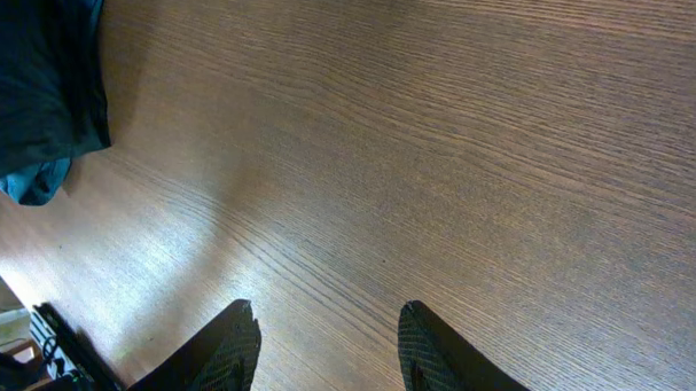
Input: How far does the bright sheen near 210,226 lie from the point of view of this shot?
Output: 42.6 cm.
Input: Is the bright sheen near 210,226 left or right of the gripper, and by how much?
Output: Left by 13.4 cm.
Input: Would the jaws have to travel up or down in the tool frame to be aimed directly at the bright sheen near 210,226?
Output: Down.
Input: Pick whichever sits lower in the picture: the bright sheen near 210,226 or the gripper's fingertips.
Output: The gripper's fingertips.
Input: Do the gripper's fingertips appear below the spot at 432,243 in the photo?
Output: Yes.
